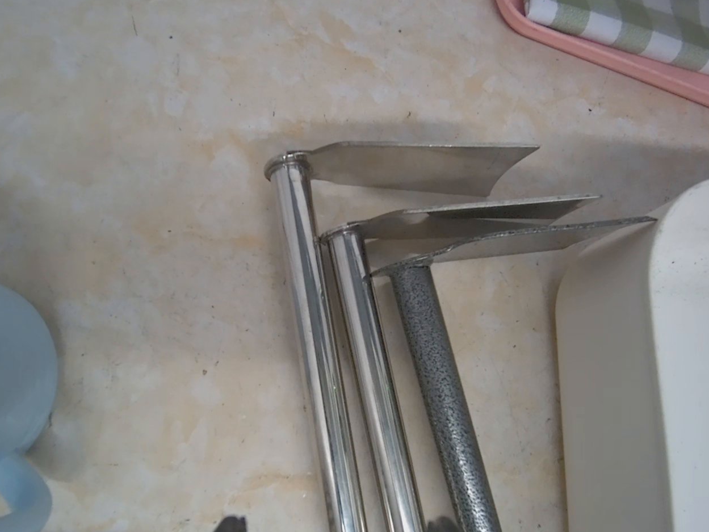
Question: What's the camera's distance to point (x=51, y=184)? Answer in inches.
Answer: 7.9 inches.

Question: Check whether the distance from the camera to point (x=587, y=477) exceeds 20 inches. (Y/N)
Answer: N.

Question: closer one? point (x=8, y=193) / point (x=621, y=3)
Answer: Point (x=8, y=193).

Question: Camera distance of point (x=407, y=156)? Answer in inches.
Answer: 8.5 inches.

Question: What's the distance to point (x=519, y=485) from the camera position? Answer in inches.
Answer: 8.8 inches.

Question: Quick sanity check: point (x=424, y=503) more than 12 inches out from the camera? (Y/N)
Answer: N.

